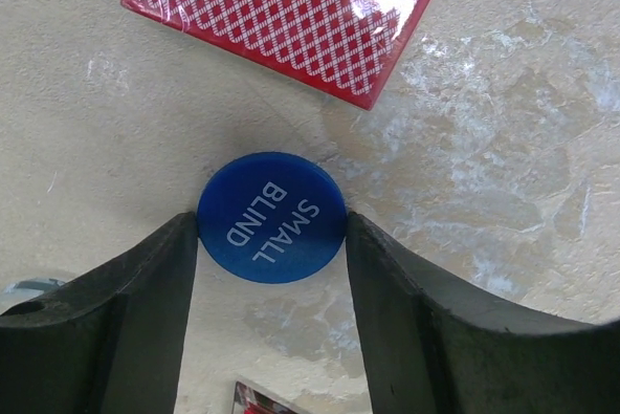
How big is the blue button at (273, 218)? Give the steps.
True size ≈ 4.6 cm
Opposite edges: (198, 218), (346, 218)
Size in the image = 346 - 198 = 148 px
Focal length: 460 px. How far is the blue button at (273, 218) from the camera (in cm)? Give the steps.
Depth = focal length × true size / size in the image = 460 × 4.6 / 148 = 14.3 cm
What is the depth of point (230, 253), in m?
0.144
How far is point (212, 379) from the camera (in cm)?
18.6
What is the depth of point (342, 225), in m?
0.143
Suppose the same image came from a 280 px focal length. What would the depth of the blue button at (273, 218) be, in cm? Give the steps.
Depth = focal length × true size / size in the image = 280 × 4.6 / 148 = 8.7 cm
